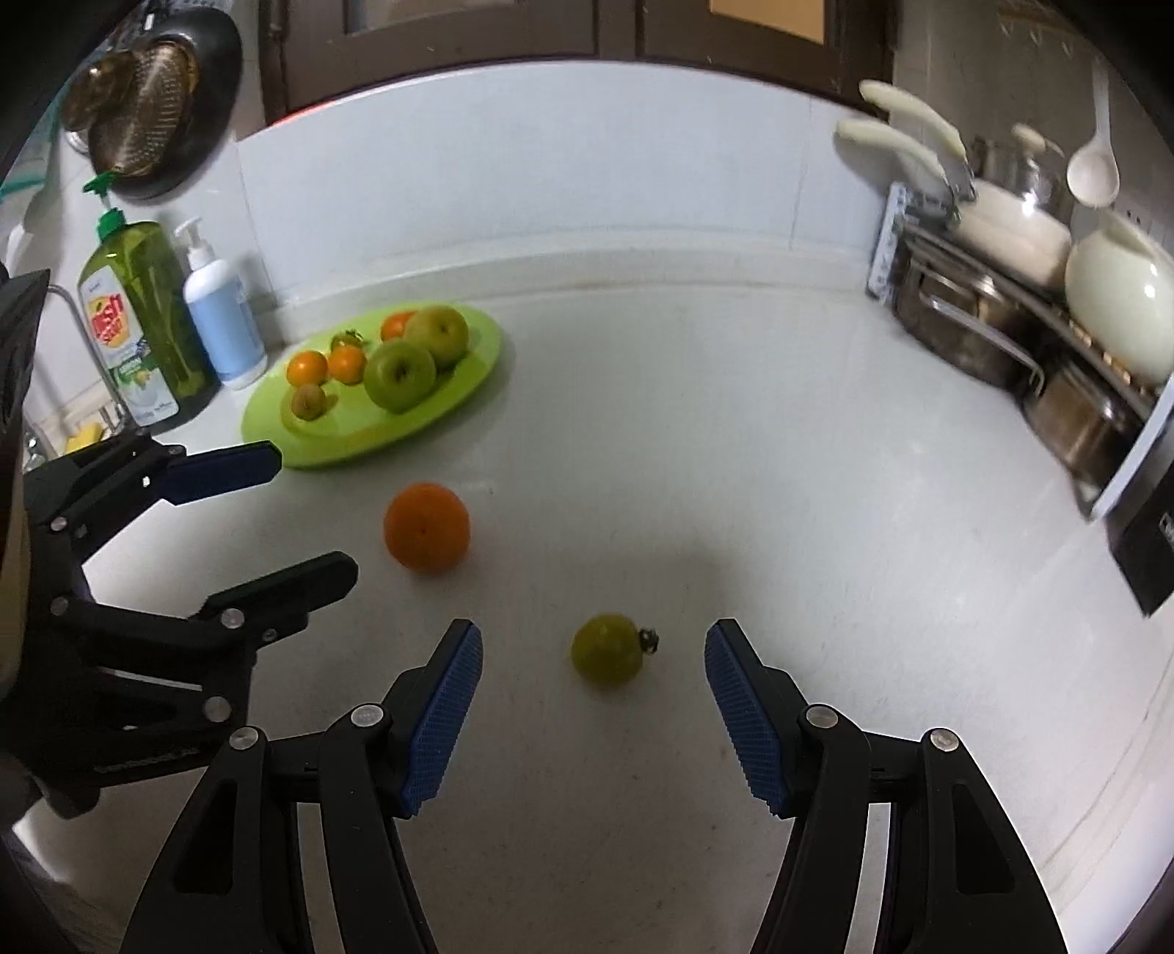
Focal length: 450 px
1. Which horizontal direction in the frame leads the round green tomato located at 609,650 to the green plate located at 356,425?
left
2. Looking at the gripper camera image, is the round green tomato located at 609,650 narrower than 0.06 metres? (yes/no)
yes
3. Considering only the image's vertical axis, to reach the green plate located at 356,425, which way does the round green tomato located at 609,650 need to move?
up
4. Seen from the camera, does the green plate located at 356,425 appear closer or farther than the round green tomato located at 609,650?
farther
